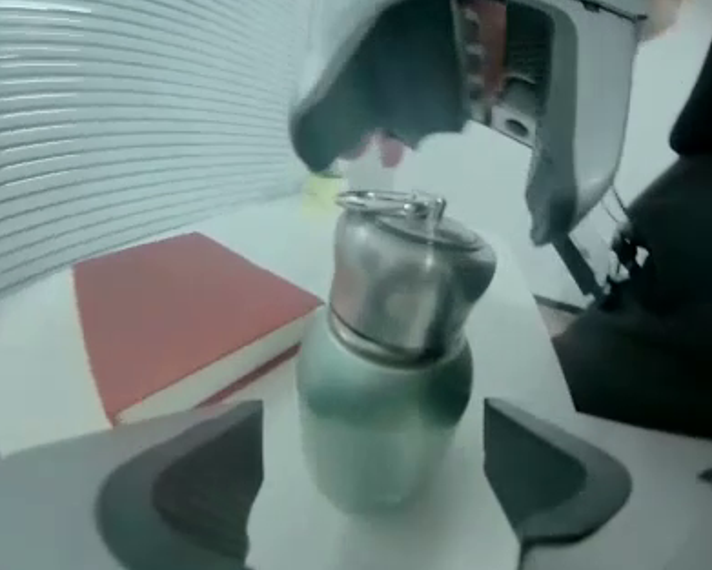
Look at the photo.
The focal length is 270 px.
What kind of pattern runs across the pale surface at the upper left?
Thin, parallel horizontal lines, like blinds
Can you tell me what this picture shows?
A small green bottle with a silver metal top stands on a white table beside a red book, with gripper fingers at the bottom and another gripper-like device above.
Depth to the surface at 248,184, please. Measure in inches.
23.7 in
